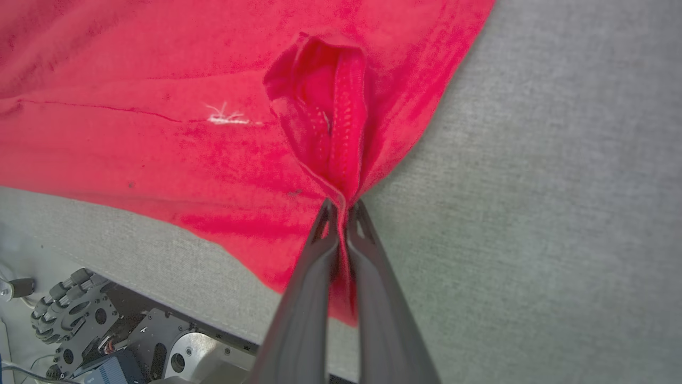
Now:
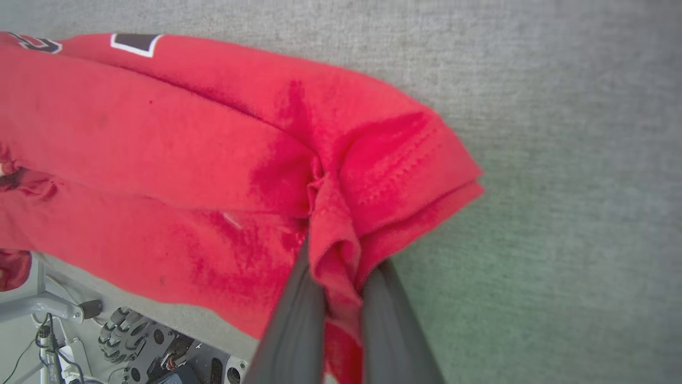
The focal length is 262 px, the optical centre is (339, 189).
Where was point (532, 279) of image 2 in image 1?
[464, 233]
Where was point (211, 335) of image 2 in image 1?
[173, 291]
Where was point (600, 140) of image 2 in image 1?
[519, 129]
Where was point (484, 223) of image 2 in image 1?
[431, 186]
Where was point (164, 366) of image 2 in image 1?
[102, 349]
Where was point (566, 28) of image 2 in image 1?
[502, 45]
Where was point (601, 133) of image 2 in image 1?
[520, 123]
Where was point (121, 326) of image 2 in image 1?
[60, 302]
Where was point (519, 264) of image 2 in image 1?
[455, 221]
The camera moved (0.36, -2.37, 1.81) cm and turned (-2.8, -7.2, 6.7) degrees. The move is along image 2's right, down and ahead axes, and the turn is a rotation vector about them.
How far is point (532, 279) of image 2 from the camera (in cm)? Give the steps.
Match in image 1: (464, 233)
Lens distortion: small
Without the rotation = (464, 233) rotated by (2.8, 7.2, -6.7) degrees = (510, 205)
Disparity in y = 205 - 279 = -74 px
Pixels from centre = 205 - 189 = 16 px
Depth = (focal length * move down - pixels from centre * move ahead) / disparity = (262 * (-2.37) - 16 * 1.81) / (-74) = (-620.94 - 28.96) / (-74) = -649.9 / (-74) = 8.8 cm
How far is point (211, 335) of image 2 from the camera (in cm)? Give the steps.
Match in image 1: (173, 291)
Lens distortion: small
Without the rotation = (173, 291) rotated by (2.8, 7.2, -6.7) degrees = (229, 286)
Disparity in y = 286 - 335 = -49 px
Pixels from centre = 286 - 189 = 97 px
Depth = (focal length * move down - pixels from centre * move ahead) / disparity = (262 * (-2.37) - 97 * 1.81) / (-49) = (-620.94 - 175.57) / (-49) = -796.51 / (-49) = 16.3 cm
